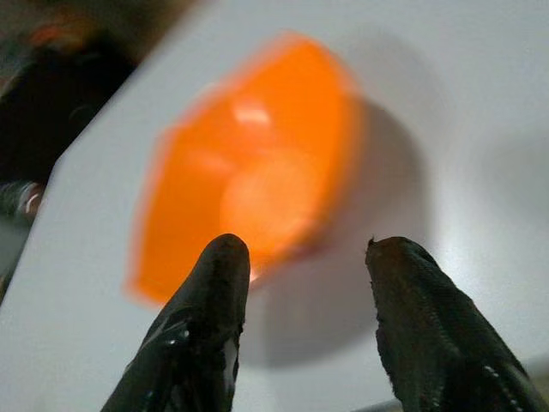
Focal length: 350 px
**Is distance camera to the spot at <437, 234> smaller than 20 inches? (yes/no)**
Yes

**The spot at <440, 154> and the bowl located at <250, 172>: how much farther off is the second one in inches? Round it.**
4 inches

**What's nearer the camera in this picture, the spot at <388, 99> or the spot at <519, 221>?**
The spot at <519, 221>

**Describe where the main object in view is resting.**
The orange bowl is on the white surface.

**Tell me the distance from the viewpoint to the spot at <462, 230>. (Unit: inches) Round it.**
7 inches

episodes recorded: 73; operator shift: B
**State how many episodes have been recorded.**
73 episodes

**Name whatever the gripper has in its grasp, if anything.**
nothing

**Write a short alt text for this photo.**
A blurry orange bowl on a white surface, seen past two dark gripper fingers.

